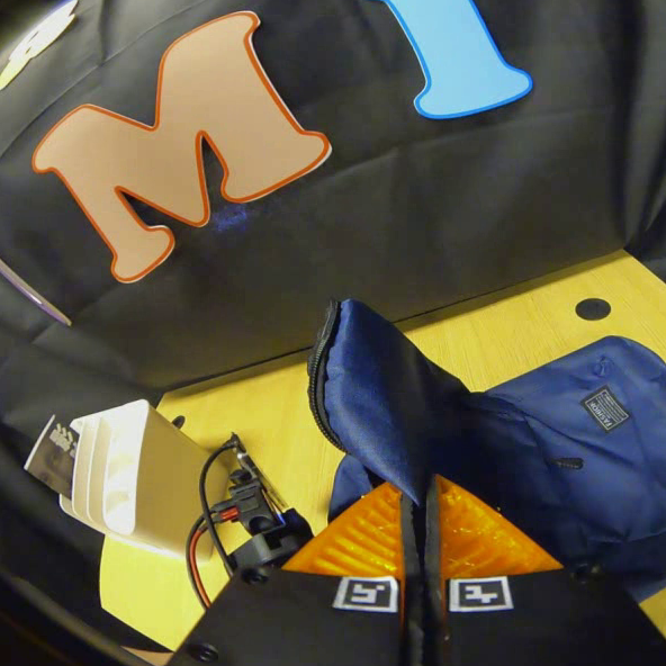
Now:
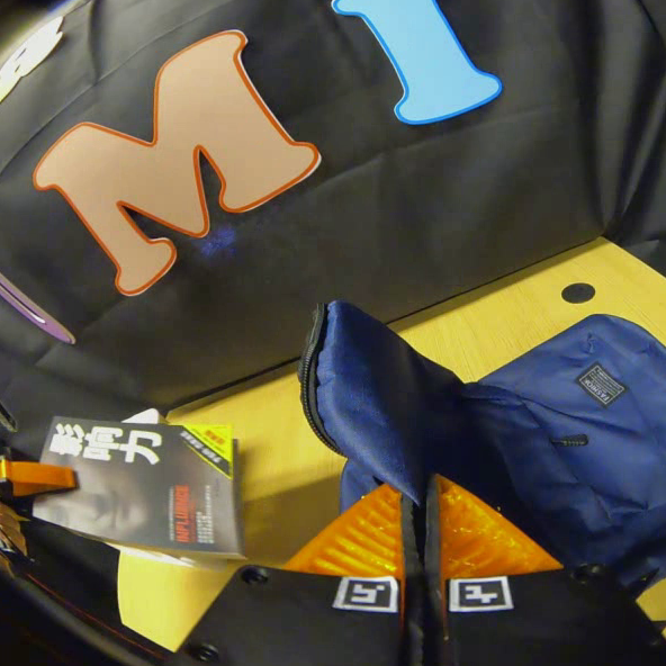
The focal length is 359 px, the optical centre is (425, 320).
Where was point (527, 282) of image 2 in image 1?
[540, 292]
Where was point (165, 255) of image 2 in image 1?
[163, 243]
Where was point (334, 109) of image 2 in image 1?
[349, 98]
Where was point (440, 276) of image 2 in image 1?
[449, 279]
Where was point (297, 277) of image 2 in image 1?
[300, 272]
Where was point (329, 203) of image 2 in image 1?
[337, 196]
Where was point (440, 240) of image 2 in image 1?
[453, 242]
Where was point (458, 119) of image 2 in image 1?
[482, 116]
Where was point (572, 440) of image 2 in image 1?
[567, 462]
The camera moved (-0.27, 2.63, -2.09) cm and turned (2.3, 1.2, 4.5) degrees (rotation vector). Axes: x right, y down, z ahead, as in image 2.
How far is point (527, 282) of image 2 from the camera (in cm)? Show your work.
Same point in image 1: (540, 292)
Lens distortion: small
Without the rotation = (540, 292) rotated by (-2.3, -1.2, -4.5) degrees = (530, 298)
Disparity in y = 298 - 282 = 16 px
Pixels from centre = 298 - 320 = -22 px
Depth = (focal length * move down - pixels from centre * move ahead) / disparity = (359 * 2.63 - (-22) * (-2.09)) / 16 = (944.17 - 45.98) / 16 = 898.19 / 16 = 56.1 cm
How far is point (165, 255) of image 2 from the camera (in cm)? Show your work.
Same point in image 1: (163, 243)
Lens distortion: too large to triangulate
Depth ≈ 36.6 cm
